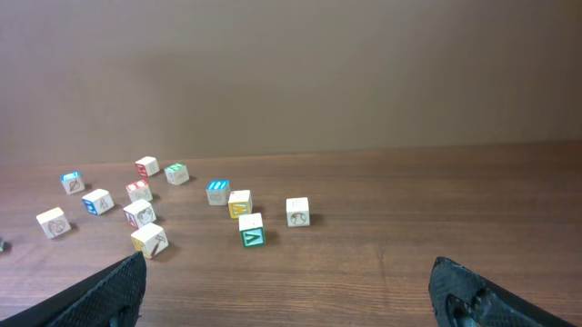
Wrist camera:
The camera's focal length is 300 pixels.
Q: From the camera's view, to catch the small wooden cube near (148, 237) before it topples sideways into the green-faced cube near (251, 230), put the support on its right or left side?
A: Right.
Q: If the small wooden cube near (148, 237) were knocked straight sideways toward the farther of the photo's left and right edges, which edge would it head for, right or left?
A: Right.
Q: In the camera image, which side of the green-faced cube near (251, 230), left or right, is the one nearer the gripper?
A: Right.
